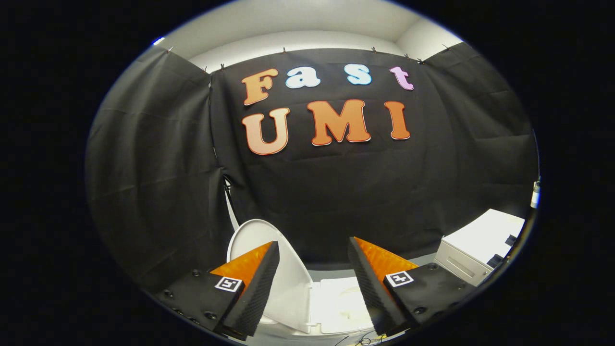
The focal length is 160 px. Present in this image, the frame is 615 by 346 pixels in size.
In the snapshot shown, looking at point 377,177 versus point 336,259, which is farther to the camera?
point 336,259

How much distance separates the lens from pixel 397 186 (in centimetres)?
107.1

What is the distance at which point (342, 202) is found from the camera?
3.742 feet

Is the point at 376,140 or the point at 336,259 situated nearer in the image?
the point at 376,140

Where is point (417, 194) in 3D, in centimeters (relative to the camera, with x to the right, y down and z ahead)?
(88.1, 18.1, 106.5)

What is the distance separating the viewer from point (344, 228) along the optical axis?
3.950ft

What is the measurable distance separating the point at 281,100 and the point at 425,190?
4.672ft

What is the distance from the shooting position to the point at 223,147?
1054 mm

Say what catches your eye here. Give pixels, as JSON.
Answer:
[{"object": "white cabinet", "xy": [475, 250]}, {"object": "raised toilet lid", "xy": [269, 236]}]

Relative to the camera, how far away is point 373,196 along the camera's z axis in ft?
3.628

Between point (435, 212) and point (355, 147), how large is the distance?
106.3cm

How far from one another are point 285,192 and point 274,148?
391mm

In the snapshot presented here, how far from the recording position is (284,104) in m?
1.002

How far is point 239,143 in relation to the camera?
1.101 metres

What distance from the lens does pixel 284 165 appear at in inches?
43.55

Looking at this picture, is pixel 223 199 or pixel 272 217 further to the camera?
pixel 272 217

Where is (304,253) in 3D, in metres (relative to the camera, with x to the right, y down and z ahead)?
(-0.069, 0.866, 1.340)

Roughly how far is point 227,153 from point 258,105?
1.604 ft
